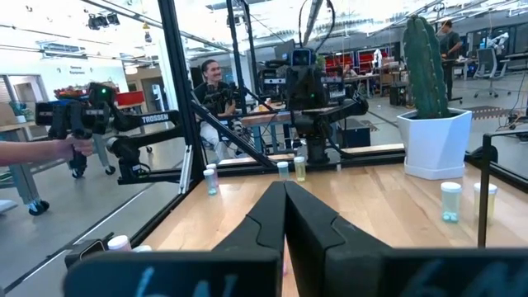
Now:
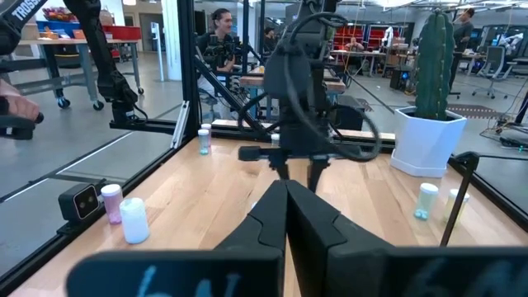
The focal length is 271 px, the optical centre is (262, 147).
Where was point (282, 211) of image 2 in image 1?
on the gripper
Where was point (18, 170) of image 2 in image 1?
[36, 246]
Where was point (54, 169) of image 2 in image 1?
[71, 240]
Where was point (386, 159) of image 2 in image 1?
[400, 168]
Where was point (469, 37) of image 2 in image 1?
[455, 46]
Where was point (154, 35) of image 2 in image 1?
[156, 95]
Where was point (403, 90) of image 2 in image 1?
[404, 105]
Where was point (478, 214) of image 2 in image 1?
[512, 207]
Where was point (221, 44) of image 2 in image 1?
[218, 91]
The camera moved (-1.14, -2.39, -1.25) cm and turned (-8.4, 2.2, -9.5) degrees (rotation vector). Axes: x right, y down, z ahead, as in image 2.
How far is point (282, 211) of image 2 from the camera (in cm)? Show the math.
Match in image 1: it moves with the camera, so can't triangulate
Depth ≈ 7.8 cm
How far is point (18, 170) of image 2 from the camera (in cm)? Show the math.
Match in image 1: (36, 246)
Lens distortion: small
With the camera's turn undone = (36, 246) rotated by (8.4, -2.2, 9.5) degrees = (15, 167)
Shift in x = 15 − 18 = -3 px, too small to triangulate
Depth ≈ 230.7 cm
